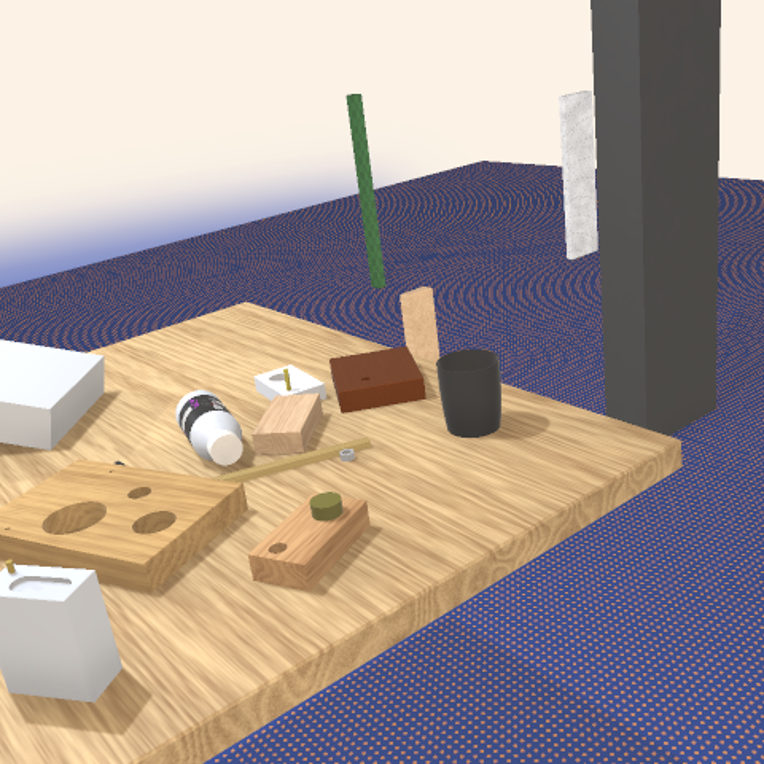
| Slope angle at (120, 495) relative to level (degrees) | 1 |
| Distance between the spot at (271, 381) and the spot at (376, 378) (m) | 0.124 |
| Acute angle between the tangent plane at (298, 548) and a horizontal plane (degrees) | 0 |
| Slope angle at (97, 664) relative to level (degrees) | 90 |
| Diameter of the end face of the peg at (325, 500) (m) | 0.025 |
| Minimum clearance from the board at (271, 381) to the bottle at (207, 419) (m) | 0.065 |
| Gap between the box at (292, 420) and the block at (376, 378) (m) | 0.019 |
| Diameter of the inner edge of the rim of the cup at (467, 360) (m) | 0.056 |
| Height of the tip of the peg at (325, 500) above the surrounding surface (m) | 0.011 |
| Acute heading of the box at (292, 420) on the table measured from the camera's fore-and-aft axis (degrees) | 11 |
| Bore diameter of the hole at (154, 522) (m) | 0.035 |
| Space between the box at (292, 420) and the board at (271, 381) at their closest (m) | 0.011 |
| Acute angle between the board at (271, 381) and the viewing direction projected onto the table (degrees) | 28 |
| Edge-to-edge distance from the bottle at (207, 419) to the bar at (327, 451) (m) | 0.012 |
